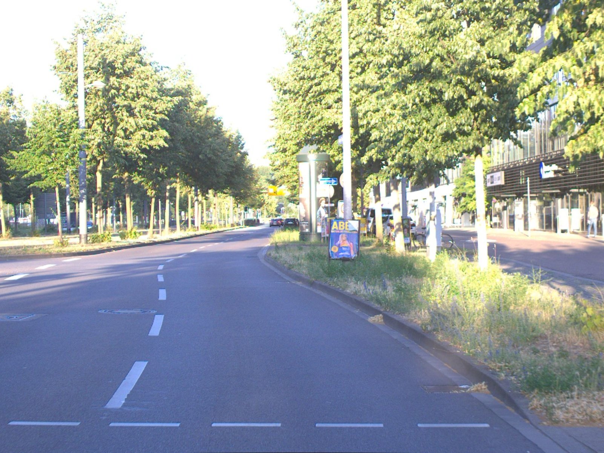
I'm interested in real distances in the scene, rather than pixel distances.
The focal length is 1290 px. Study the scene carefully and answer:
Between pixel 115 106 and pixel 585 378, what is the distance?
161ft

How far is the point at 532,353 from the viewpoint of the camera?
1246cm

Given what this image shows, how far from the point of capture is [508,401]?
10.1 m

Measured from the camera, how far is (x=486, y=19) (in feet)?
68.9

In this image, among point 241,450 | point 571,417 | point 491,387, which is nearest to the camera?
point 241,450

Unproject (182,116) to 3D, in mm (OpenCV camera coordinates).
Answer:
(-6370, -5859, 69172)

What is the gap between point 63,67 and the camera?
58088mm

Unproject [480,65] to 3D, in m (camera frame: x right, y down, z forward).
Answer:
(2.72, -2.44, 19.73)

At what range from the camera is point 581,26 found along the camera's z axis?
39.2 ft

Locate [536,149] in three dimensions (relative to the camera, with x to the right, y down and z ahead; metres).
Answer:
(3.95, -1.29, 21.87)

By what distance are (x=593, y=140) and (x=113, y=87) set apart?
45646 millimetres

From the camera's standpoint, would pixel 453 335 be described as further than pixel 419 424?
Yes

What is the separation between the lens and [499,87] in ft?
68.6

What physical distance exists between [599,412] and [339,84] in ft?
93.4

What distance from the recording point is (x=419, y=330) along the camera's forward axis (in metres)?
15.2

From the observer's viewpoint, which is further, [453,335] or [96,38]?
[96,38]

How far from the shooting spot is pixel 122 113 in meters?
58.4

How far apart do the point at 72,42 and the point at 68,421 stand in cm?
5060

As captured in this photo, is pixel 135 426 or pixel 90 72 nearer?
pixel 135 426

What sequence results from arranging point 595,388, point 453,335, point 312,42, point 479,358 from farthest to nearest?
point 312,42, point 453,335, point 479,358, point 595,388

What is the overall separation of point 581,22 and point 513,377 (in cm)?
342

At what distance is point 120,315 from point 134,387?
7632 mm

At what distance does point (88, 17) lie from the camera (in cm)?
5939
